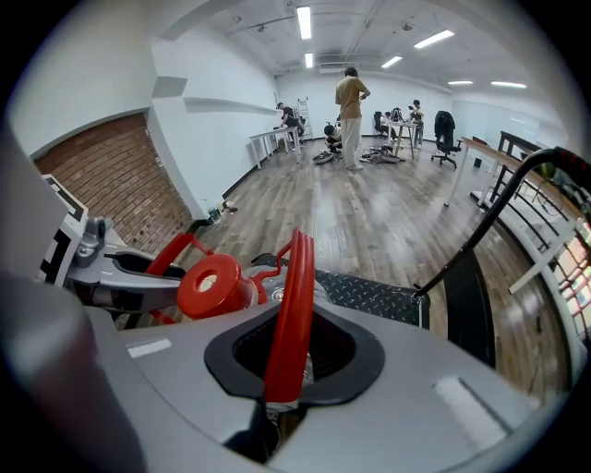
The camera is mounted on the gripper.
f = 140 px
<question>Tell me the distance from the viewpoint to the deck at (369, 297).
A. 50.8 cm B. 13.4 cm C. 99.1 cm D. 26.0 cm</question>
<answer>A</answer>
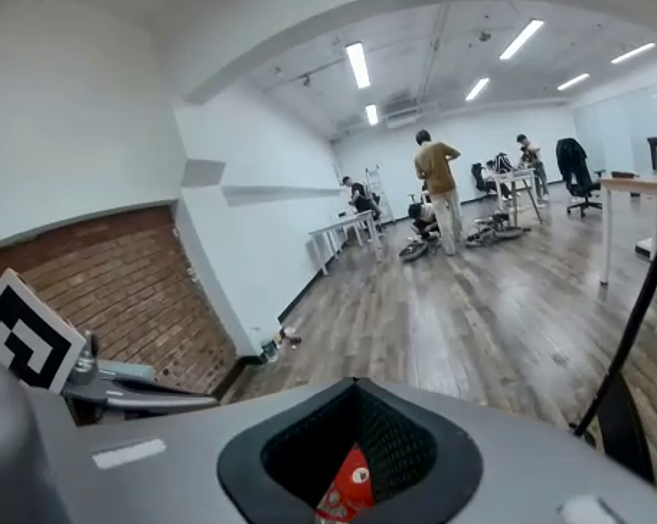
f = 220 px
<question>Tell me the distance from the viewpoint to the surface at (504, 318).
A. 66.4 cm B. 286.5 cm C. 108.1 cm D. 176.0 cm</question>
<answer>C</answer>
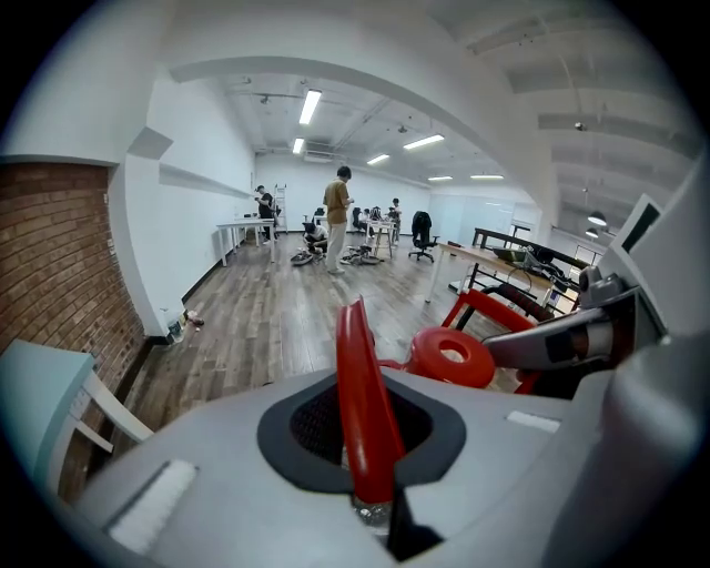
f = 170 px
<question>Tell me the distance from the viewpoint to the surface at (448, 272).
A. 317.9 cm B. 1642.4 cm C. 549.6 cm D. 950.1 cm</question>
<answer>A</answer>
